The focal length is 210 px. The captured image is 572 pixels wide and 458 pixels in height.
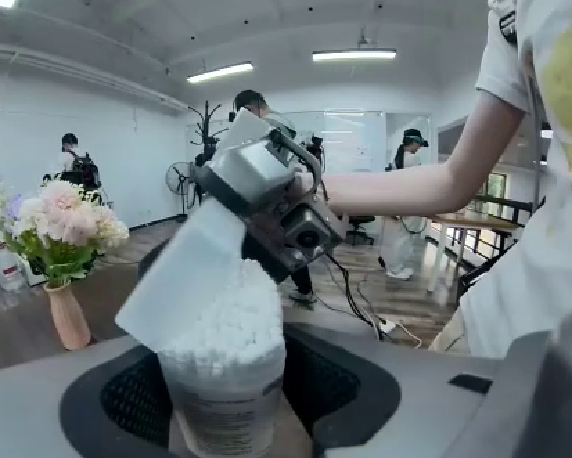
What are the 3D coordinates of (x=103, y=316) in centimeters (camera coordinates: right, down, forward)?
(-37.1, 19.4, 31.3)

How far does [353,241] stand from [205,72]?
3.769 metres

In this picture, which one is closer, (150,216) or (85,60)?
(85,60)

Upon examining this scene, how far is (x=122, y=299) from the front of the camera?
384mm

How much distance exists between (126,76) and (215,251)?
4.451 metres

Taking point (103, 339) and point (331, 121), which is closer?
point (103, 339)

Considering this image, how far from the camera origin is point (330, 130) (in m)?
3.930

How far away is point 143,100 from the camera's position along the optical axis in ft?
10.044

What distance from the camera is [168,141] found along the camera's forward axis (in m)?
3.952

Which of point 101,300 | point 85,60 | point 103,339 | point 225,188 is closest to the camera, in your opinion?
point 225,188

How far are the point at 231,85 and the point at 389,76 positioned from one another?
315.6 cm

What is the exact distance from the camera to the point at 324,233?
0.161m

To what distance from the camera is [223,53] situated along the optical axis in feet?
10.357

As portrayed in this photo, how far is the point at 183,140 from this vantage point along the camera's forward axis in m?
4.464

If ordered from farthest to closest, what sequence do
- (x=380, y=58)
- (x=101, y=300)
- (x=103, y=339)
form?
(x=380, y=58) → (x=101, y=300) → (x=103, y=339)

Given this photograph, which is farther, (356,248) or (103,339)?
(356,248)

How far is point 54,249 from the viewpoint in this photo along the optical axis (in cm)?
16.3

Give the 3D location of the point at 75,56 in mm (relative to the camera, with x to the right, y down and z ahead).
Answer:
(-2799, -2590, 1451)

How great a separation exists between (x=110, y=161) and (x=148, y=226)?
153.8 centimetres

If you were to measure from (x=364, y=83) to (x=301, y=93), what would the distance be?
1.239m

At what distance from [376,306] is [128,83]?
434.0 centimetres

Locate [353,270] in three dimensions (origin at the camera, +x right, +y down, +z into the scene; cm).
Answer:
(82.3, 49.3, 256.1)

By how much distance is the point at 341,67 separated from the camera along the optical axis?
351.5cm
